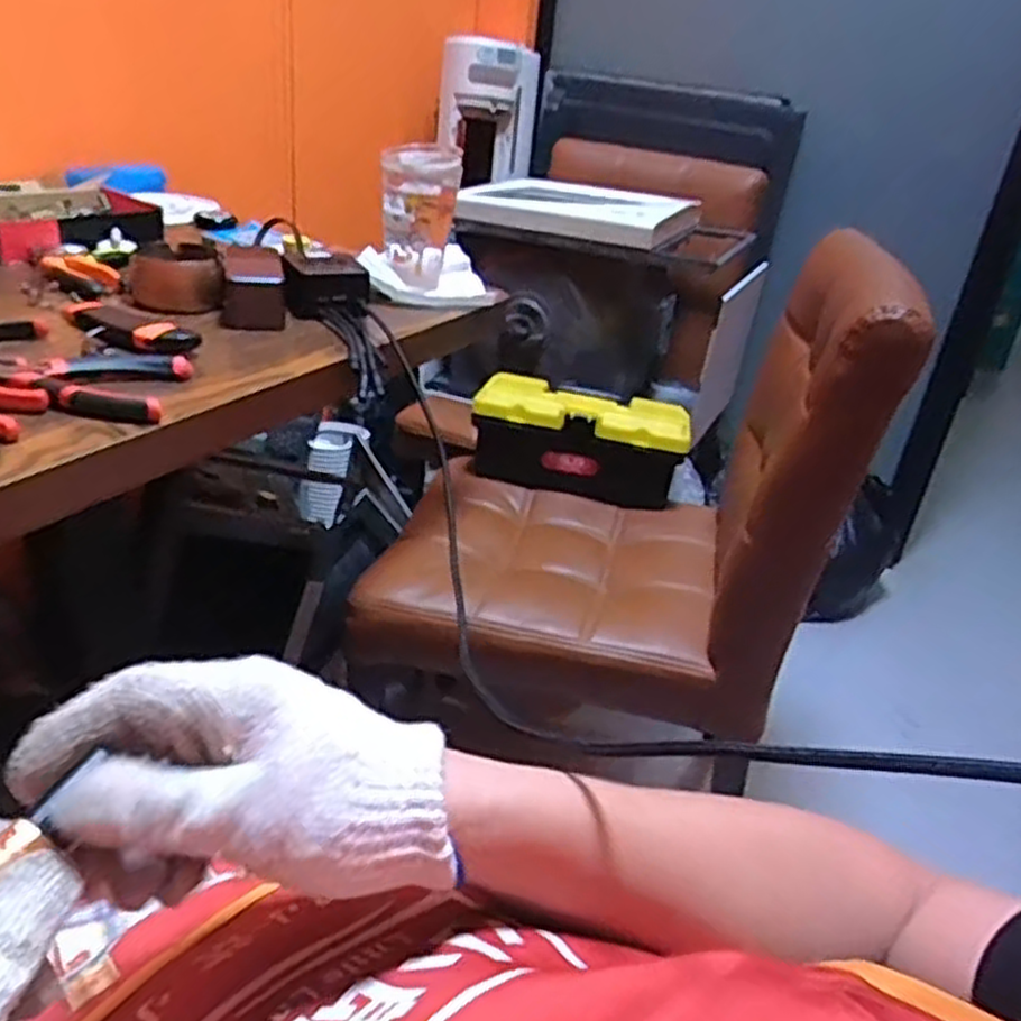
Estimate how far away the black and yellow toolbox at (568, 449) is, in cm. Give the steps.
Edges: (471, 414), (687, 456)
True span ~ 30.8 cm
Apparent span = sqrt((687 - 471)**2 + (456 - 414)**2) = 220 px
Focal length ~ 860 px
Depth = focal length * true span / apparent span = 860 * 30.8 / 220 = 120.4 cm
